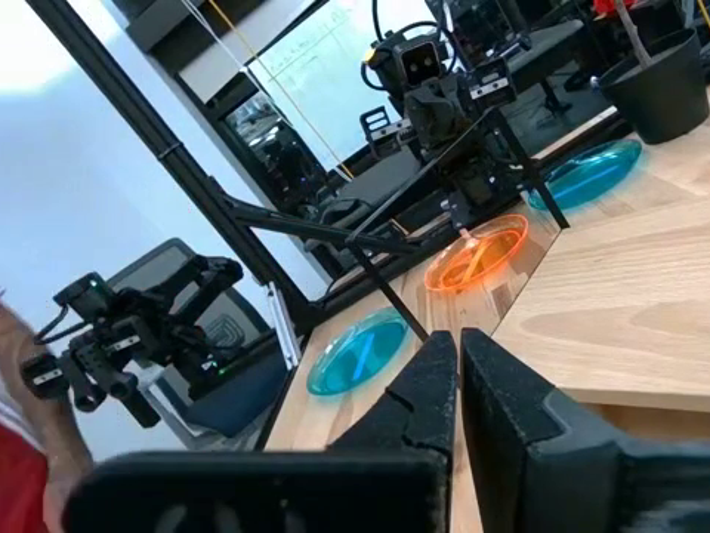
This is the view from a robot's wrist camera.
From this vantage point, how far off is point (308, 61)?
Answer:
11.4 feet.
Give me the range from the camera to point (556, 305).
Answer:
1.1 feet.
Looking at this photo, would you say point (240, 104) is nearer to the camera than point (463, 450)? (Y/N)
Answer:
N.
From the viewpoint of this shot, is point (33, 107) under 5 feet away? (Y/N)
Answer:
N.
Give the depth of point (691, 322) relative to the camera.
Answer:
0.8 feet.
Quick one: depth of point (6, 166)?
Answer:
7.7 feet.
